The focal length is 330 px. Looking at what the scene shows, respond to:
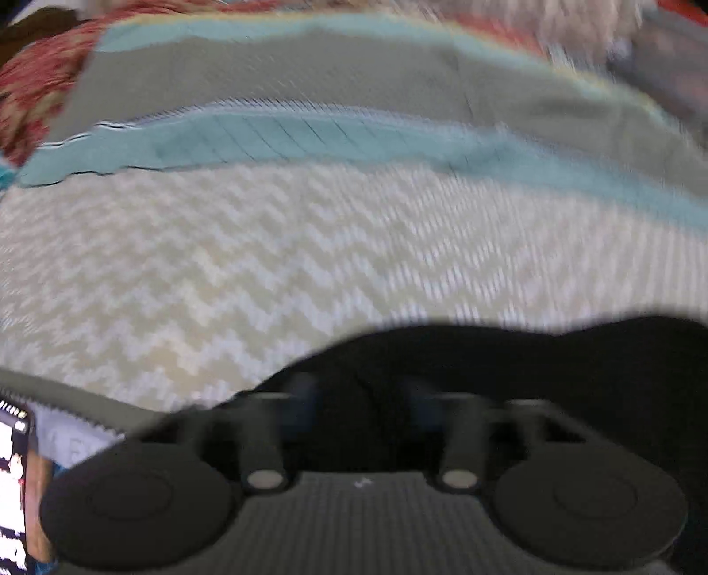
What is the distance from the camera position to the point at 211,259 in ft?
0.678

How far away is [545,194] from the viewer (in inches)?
11.78

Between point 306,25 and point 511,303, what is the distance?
1.596 feet

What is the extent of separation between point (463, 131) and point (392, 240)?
19.6cm

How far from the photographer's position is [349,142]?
11.80 inches

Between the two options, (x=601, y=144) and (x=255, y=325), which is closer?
(x=255, y=325)

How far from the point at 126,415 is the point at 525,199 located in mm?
364

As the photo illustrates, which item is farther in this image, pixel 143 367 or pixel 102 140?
pixel 102 140

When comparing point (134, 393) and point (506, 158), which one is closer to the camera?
point (134, 393)

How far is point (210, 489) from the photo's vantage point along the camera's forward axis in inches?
2.06

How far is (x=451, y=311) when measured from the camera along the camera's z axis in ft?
0.660

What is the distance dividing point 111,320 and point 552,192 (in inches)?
16.49

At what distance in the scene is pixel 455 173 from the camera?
0.981 feet

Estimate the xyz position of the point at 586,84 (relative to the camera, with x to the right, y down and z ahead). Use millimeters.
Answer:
(389, -381, 373)

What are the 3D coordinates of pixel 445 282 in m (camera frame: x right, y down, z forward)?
(0.055, -0.014, 0.214)

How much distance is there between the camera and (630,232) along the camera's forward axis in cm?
27.6

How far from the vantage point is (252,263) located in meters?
0.207

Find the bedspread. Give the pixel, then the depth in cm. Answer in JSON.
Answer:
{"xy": [248, 274], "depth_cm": 20.1}
